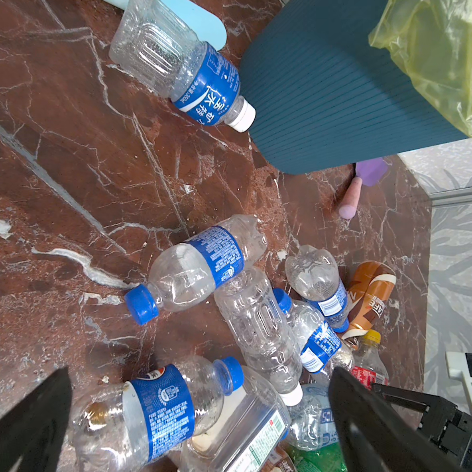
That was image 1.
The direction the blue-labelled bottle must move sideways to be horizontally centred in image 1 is right.
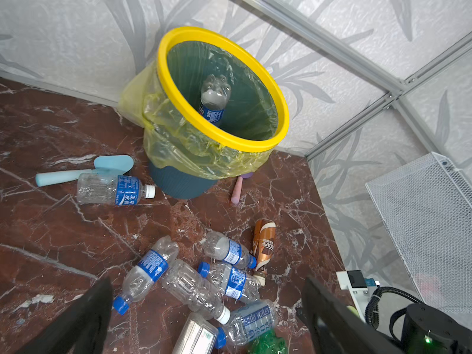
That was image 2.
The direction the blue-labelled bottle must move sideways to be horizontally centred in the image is right.
